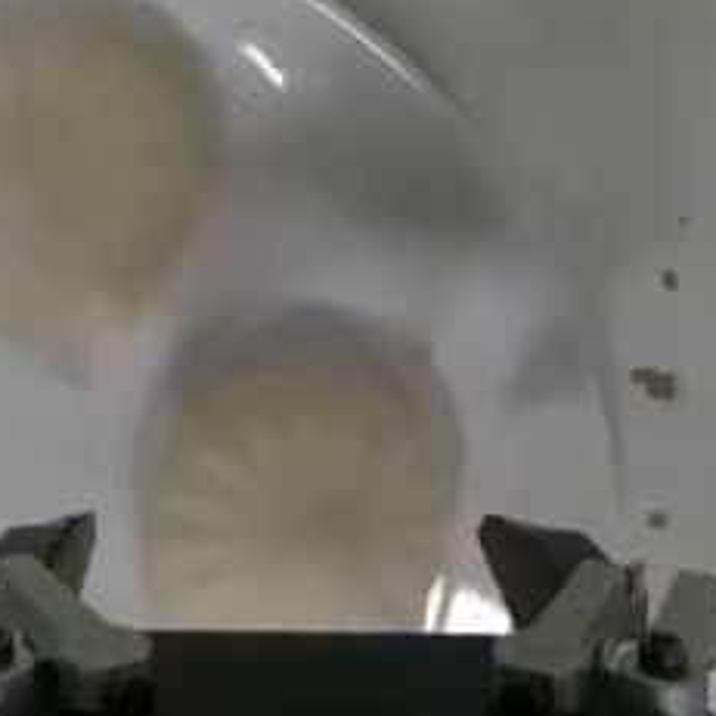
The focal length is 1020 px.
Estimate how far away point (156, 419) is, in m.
0.261
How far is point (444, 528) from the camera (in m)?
0.269
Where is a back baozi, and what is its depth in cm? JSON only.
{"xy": [292, 475], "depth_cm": 26.5}
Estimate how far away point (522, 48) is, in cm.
27.6
